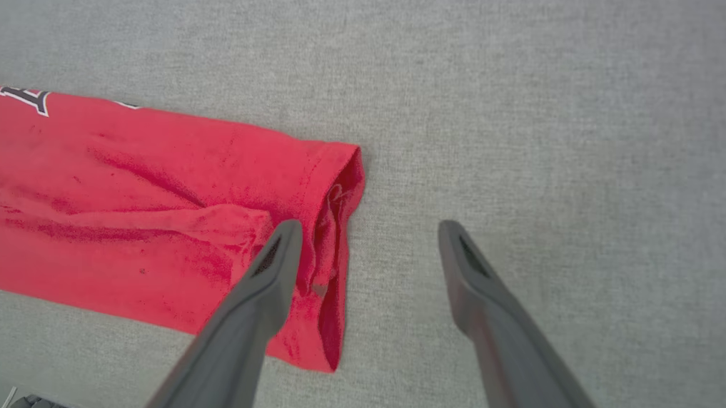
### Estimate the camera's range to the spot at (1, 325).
about 25.1 centimetres

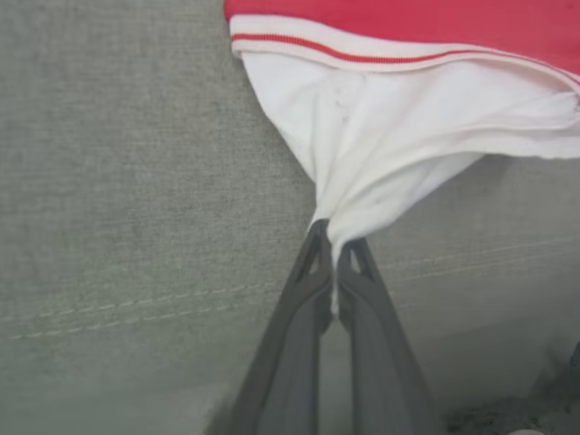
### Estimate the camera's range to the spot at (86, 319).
about 15.2 centimetres

